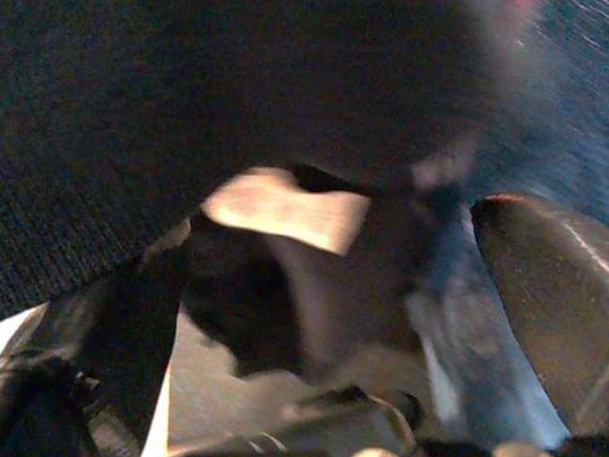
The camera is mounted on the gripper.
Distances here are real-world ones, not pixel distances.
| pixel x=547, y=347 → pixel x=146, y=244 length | 2.8 inches |
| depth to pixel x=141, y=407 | 2.8 inches |
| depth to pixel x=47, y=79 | 2.5 inches |
